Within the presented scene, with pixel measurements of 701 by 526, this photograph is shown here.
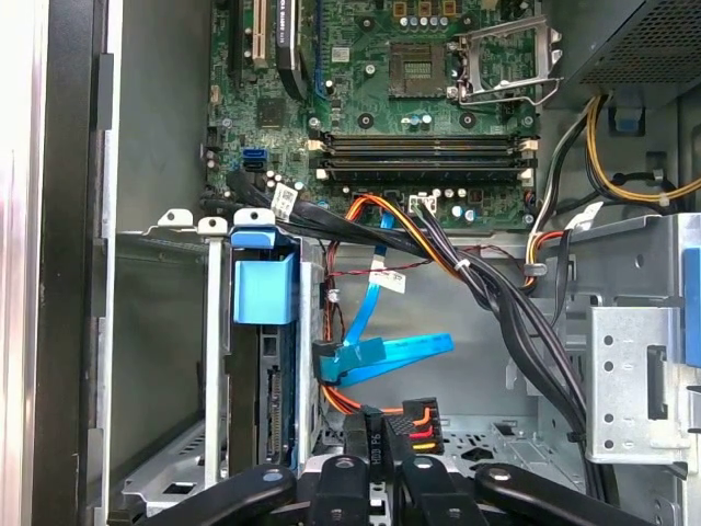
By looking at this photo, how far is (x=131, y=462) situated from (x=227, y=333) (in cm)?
9.1

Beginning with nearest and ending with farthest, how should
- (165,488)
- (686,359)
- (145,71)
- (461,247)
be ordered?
(686,359), (165,488), (145,71), (461,247)

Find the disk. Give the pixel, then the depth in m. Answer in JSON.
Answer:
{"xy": [269, 406], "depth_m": 0.185}

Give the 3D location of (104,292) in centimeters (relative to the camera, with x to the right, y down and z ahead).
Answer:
(-9.8, 1.0, 17.4)

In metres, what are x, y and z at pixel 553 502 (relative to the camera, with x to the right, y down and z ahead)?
(0.046, 0.053, 0.097)

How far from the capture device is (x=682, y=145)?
1.038 ft

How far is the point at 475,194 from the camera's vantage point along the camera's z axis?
309 millimetres

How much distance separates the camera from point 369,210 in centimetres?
30.8

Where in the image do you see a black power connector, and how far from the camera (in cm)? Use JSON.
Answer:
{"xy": [378, 422], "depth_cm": 16.1}

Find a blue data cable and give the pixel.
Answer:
[378, 355]

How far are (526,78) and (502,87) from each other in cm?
3.0

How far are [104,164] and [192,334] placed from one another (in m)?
0.165

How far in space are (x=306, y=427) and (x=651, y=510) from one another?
14.9 cm

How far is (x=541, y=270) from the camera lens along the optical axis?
0.280 meters

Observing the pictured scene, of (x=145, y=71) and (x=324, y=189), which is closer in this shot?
(x=145, y=71)

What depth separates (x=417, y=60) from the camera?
321 millimetres

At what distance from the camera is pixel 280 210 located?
25.7cm

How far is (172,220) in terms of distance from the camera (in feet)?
0.611

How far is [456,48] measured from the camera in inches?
12.56

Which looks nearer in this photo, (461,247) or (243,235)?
(243,235)
